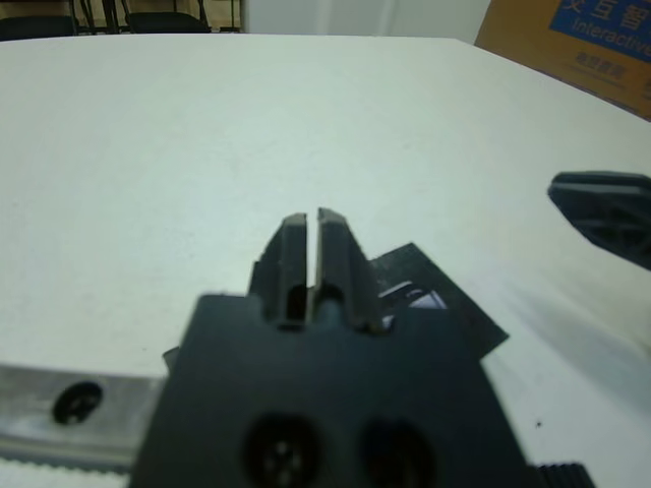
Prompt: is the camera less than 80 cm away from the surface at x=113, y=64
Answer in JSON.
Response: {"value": true}

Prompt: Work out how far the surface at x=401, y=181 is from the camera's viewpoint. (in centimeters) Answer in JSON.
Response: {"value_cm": 22.9}

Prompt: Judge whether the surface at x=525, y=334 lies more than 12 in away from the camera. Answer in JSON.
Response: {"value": false}

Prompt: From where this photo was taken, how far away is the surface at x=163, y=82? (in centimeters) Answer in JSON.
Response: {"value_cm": 31.5}

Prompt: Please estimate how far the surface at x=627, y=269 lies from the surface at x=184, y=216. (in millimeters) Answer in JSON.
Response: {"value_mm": 280}

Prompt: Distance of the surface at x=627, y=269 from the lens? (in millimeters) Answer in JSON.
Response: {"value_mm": 187}

